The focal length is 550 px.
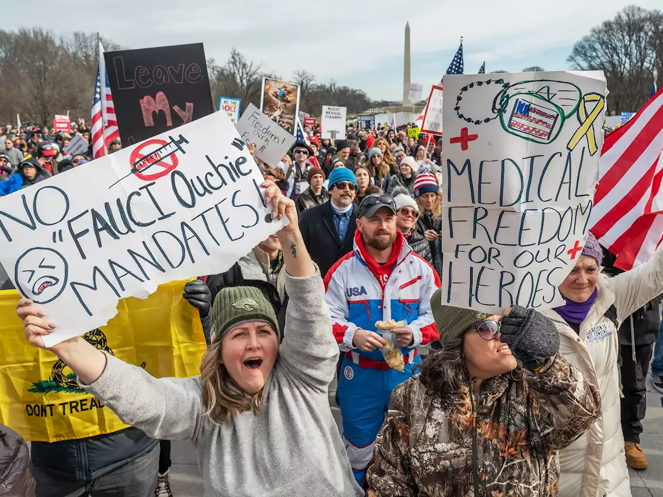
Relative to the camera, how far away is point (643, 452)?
3701 millimetres

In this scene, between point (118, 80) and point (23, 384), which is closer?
point (23, 384)

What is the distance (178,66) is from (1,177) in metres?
10.1

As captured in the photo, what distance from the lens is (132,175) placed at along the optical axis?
184 cm

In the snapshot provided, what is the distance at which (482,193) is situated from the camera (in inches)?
69.8

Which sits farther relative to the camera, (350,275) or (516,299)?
(350,275)

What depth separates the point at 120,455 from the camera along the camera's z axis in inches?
102

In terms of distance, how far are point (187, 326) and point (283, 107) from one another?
6.08 m

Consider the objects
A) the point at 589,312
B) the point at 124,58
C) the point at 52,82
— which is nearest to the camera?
the point at 589,312

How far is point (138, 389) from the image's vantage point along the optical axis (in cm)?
170

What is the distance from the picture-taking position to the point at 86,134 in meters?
25.9

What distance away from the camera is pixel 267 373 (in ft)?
6.32

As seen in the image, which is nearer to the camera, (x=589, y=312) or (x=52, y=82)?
(x=589, y=312)

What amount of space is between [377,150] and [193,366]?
8.09 meters

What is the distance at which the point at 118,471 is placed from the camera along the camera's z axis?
8.50 ft

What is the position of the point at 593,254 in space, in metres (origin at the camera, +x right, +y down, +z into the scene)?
(1.20, 0.03, 2.49)

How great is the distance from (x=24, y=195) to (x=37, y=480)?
60.1 inches

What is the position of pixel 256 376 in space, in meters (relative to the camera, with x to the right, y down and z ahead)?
(-0.25, 0.43, 1.88)

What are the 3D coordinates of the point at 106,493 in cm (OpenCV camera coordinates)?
(-103, 113, 256)

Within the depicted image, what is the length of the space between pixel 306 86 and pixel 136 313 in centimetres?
4910

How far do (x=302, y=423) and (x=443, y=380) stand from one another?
0.50 meters

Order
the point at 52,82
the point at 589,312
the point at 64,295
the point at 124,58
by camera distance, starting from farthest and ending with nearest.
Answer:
the point at 52,82 → the point at 124,58 → the point at 589,312 → the point at 64,295

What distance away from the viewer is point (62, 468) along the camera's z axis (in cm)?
256
